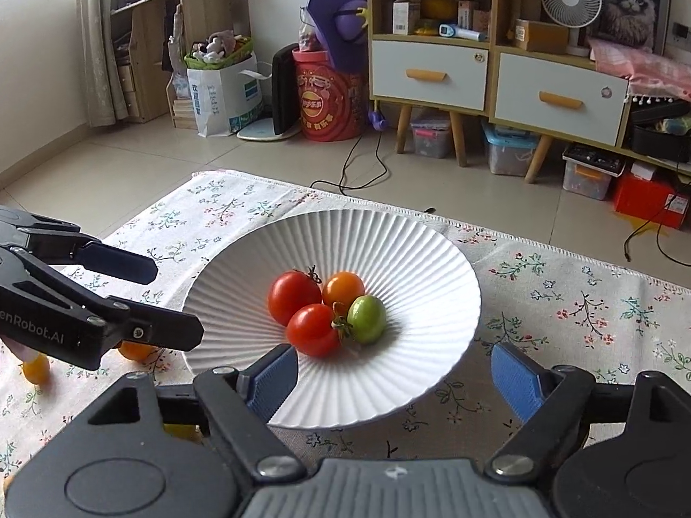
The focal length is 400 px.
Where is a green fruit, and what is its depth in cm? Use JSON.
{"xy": [366, 317], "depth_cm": 26.3}
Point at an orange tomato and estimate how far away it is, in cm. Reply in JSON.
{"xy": [342, 288], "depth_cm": 28.4}
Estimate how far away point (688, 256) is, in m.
0.872
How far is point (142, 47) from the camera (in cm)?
159.1
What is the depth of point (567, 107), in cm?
94.7
